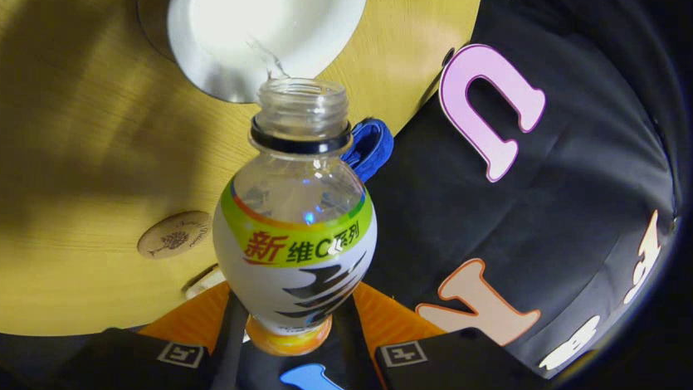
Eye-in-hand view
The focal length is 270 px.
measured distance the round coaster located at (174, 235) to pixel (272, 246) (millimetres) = 232
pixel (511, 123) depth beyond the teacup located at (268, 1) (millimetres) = 487
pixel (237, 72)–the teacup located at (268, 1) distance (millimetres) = 47
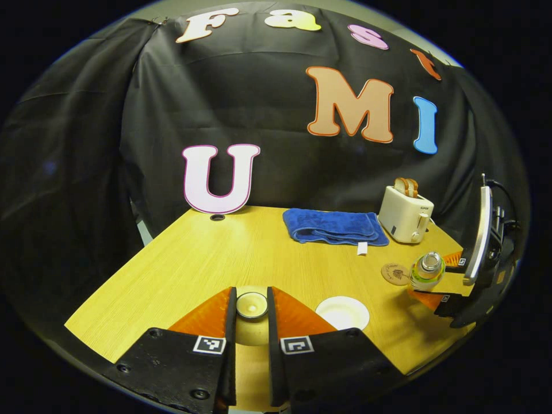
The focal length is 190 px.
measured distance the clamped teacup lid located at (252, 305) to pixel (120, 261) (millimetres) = 821
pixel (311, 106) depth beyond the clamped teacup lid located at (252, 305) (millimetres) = 407
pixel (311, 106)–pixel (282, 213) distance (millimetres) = 453
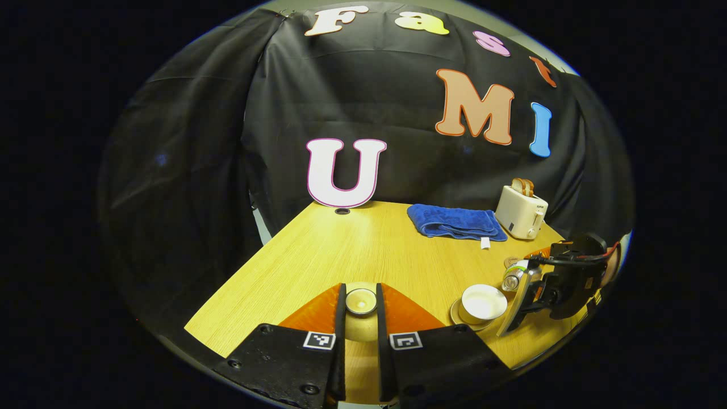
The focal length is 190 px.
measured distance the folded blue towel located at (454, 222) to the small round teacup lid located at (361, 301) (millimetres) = 493
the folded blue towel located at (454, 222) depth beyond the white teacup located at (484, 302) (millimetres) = 319
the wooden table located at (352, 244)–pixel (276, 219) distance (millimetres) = 523
